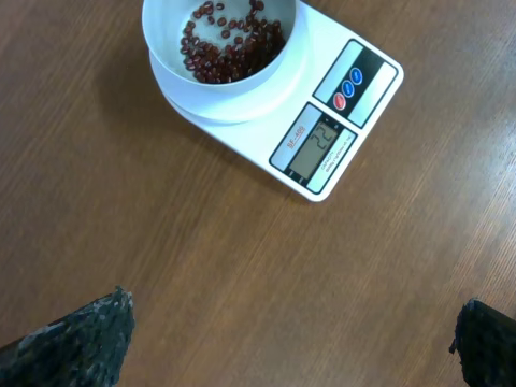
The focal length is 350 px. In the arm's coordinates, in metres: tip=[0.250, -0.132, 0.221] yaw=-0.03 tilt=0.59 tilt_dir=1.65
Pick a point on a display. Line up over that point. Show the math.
Display: pixel (315, 148)
Where the gripper would land: (315, 262)
Offset right in the image ≈ 0.000 m
Offset up in the image ≈ 0.103 m
Image right, in the arm's axes = (cos(yaw), sin(yaw)) = (cos(-0.03), sin(-0.03)) = (1.000, -0.030)
Image up, in the arm's axes = (-sin(yaw), cos(yaw)) = (0.030, 1.000)
Move = offset right × image right + offset up × image up = 0.000 × (1.000, -0.030) + 0.103 × (0.030, 1.000) = (0.003, 0.103) m
New position = tip + move = (0.250, -0.132) + (0.003, 0.103) = (0.253, -0.029) m
Distance to move = √(0.003² + 0.103²) = 0.103 m
Lined up before moving (within 0.02 m)? 0.103 ≥ 0.02, so no
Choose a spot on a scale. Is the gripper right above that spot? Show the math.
Scale: pixel (296, 124)
Where the gripper would land: (315, 262)
Offset right in the image ≈ -0.018 m
Offset up in the image ≈ 0.126 m
Image right, in the arm's axes = (cos(yaw), sin(yaw)) = (cos(-0.03), sin(-0.03)) = (1.000, -0.030)
Image up, in the arm's axes = (-sin(yaw), cos(yaw)) = (0.030, 1.000)
Move = offset right × image right + offset up × image up = -0.018 × (1.000, -0.030) + 0.126 × (0.030, 1.000) = (-0.014, 0.127) m
New position = tip + move = (0.250, -0.132) + (-0.014, 0.127) = (0.236, -0.005) m
Distance to move = √((-0.014)² + 0.127²) = 0.128 m
Lined up (within 0.02 m)? 0.128 ≥ 0.02, so no
